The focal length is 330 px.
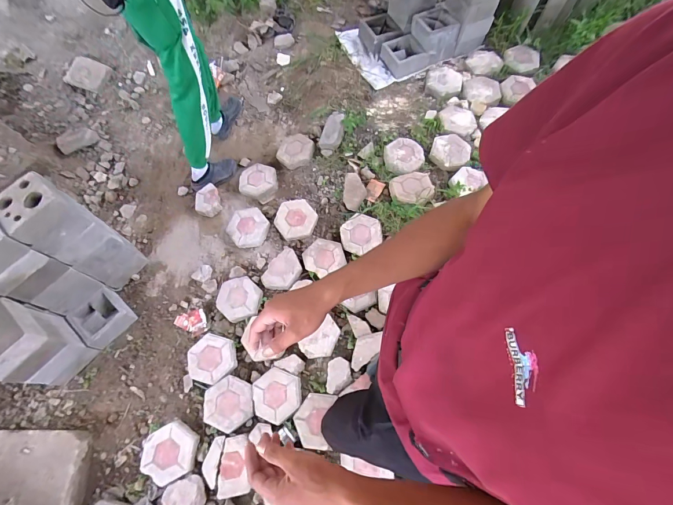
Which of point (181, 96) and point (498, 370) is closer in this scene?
point (498, 370)

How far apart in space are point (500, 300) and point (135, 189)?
2093mm

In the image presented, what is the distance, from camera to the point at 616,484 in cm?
15.5

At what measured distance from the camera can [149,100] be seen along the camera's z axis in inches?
80.52

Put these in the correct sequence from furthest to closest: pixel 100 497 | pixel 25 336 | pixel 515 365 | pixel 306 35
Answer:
pixel 306 35 → pixel 100 497 → pixel 25 336 → pixel 515 365

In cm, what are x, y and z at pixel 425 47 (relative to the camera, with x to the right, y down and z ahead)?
(55.6, -127.5, 204.5)

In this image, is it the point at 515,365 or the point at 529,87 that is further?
the point at 529,87

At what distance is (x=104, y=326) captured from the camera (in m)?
1.439

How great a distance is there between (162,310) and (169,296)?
0.071m

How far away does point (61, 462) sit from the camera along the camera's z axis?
1.269 metres

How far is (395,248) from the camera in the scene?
1.446 ft

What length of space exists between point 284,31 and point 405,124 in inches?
38.16

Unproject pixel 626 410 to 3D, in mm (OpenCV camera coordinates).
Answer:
(133, 72, 151)

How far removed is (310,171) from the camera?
1776mm

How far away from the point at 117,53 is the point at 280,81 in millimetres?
1126

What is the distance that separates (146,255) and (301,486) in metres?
1.662

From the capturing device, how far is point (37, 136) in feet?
6.220

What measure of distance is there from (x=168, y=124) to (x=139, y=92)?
320 mm

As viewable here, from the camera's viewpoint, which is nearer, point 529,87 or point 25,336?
point 25,336

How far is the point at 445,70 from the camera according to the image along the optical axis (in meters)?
2.020

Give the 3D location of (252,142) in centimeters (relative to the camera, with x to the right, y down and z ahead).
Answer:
(-49.1, -64.4, 193.3)

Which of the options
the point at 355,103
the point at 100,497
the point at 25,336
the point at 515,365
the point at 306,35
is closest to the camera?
the point at 515,365

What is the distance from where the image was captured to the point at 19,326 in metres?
1.169
